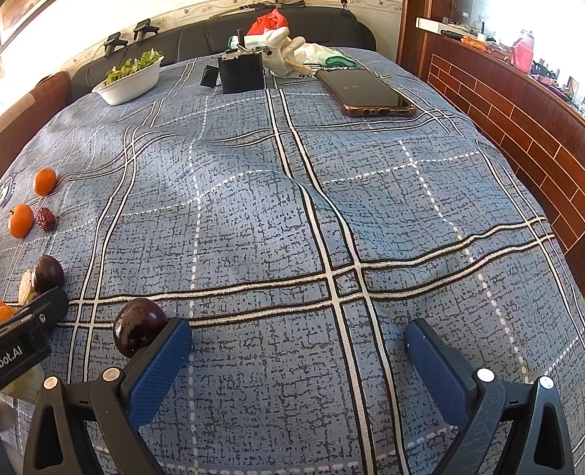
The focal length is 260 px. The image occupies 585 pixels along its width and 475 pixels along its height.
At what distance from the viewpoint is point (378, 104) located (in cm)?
21.8

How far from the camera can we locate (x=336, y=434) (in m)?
0.07

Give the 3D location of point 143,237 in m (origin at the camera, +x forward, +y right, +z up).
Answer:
(0.147, -0.097, 0.000)

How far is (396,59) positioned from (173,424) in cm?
170.1

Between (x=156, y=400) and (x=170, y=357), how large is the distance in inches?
0.76

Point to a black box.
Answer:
(240, 69)

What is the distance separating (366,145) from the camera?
6.75 inches

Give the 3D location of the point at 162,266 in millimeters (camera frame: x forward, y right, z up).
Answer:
(133, -75, -16)

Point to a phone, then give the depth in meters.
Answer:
(367, 92), 0.239 meters

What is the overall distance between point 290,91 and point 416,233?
8.66 inches

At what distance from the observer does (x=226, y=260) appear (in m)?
0.13

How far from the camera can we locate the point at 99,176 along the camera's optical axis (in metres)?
0.20

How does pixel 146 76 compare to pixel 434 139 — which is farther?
pixel 146 76

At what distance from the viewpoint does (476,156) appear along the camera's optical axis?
0.16 metres

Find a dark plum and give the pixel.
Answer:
[139,327]

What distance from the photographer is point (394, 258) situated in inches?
4.74

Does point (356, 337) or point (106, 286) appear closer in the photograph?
point (356, 337)

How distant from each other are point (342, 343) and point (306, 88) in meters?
0.29

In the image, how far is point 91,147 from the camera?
0.758ft

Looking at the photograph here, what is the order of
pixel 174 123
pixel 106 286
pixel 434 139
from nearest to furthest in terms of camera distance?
pixel 106 286
pixel 434 139
pixel 174 123
